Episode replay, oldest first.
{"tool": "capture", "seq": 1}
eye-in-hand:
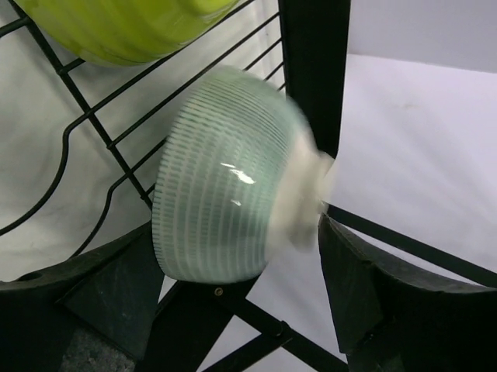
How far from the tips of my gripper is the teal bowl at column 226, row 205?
About 40 millimetres

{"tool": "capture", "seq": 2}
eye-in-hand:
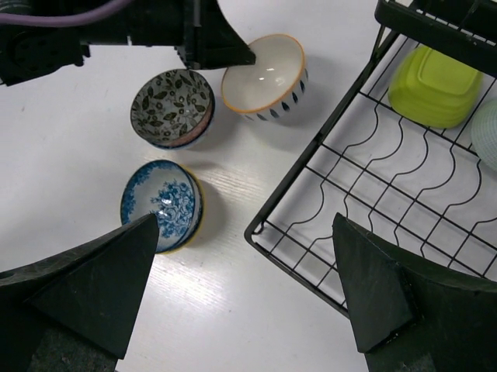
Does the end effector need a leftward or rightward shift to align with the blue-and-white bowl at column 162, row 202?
Left

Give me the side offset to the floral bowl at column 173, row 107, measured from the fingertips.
Left by 120 millimetres

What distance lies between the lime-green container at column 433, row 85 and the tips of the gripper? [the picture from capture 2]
About 322 millimetres

